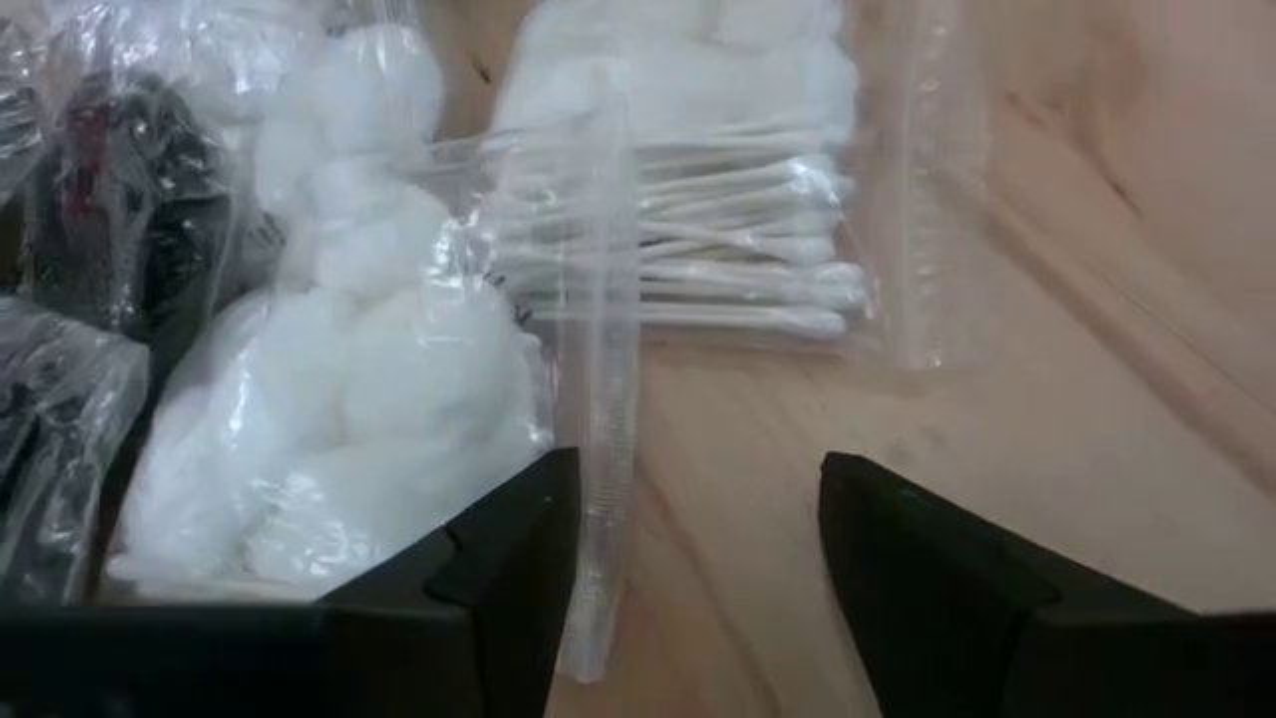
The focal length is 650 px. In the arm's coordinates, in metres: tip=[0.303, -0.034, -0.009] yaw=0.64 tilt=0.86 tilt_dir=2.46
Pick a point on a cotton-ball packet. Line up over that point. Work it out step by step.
Cotton-ball packet: at (341, 399)
Spot straight below the gripper: (709, 482)
Error right in the image: about -0.058 m
Error up in the image: about 0.011 m
Image right, in the arm's axes = (cos(yaw), sin(yaw)) = (cos(0.64), sin(0.64)) = (0.802, 0.597)
Image up, in the arm's axes = (-sin(yaw), cos(yaw)) = (-0.597, 0.802)
Move = error right * image right + error up * image up = -0.058 * (0.802, 0.597) + 0.011 * (-0.597, 0.802) = (-0.053, -0.026) m
Target = tip + move = (0.303, -0.034) + (-0.053, -0.026) = (0.250, -0.060) m
Distance to move = sqrt((-0.053)^2 + (-0.026)^2) = 0.059 m
Lined up before the move (within 0.02 m)? 0.059 >= 0.02, so no
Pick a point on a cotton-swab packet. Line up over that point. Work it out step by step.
Cotton-swab packet: at (686, 220)
Spot straight below the gripper: (709, 482)
Error right in the image: about 0.000 m
Error up in the image: about 0.049 m
Image right, in the arm's axes = (cos(yaw), sin(yaw)) = (cos(0.64), sin(0.64)) = (0.802, 0.597)
Image up, in the arm's axes = (-sin(yaw), cos(yaw)) = (-0.597, 0.802)
Move = error right * image right + error up * image up = 0.000 * (0.802, 0.597) + 0.049 * (-0.597, 0.802) = (-0.029, 0.039) m
Target = tip + move = (0.303, -0.034) + (-0.029, 0.039) = (0.274, 0.005) m
Distance to move = sqrt((-0.029)^2 + 0.039^2) = 0.049 m
Lined up before the move (within 0.02 m)? 0.049 >= 0.02, so no
